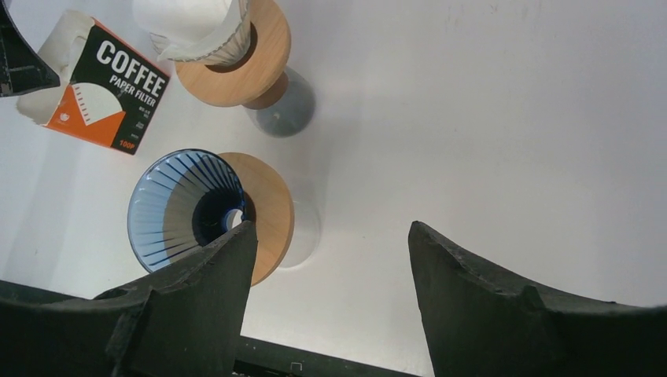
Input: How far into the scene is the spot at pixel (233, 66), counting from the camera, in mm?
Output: 317 millimetres
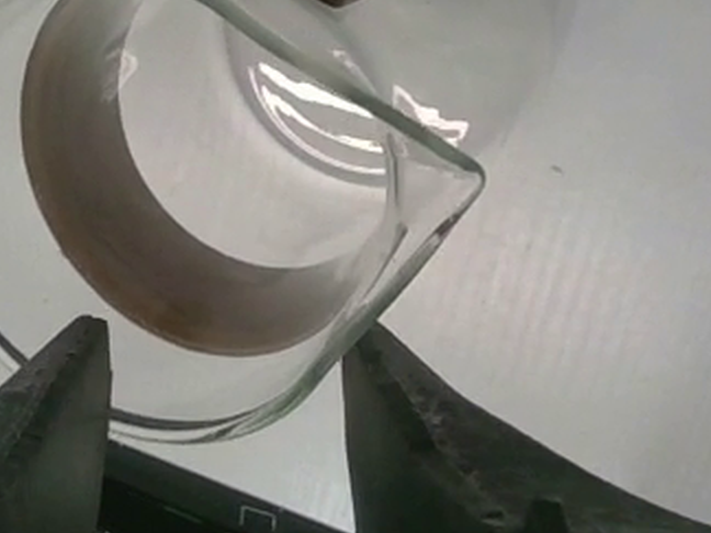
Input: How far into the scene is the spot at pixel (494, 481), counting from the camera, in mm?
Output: 86 millimetres
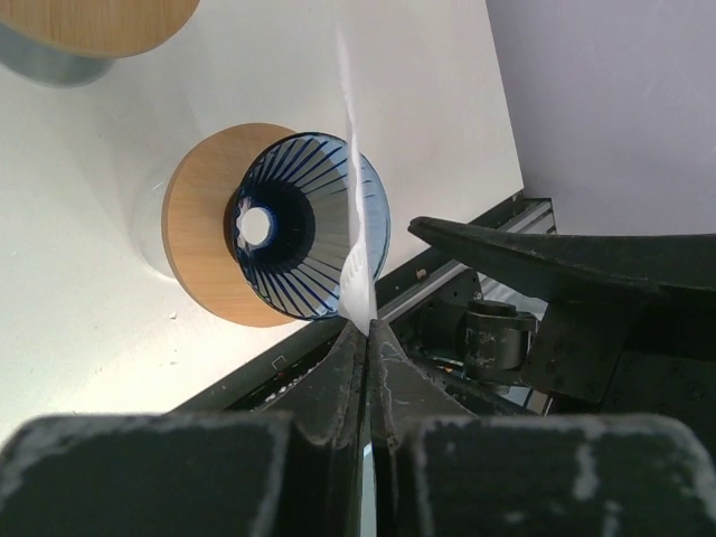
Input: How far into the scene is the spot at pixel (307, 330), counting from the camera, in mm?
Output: 484 millimetres
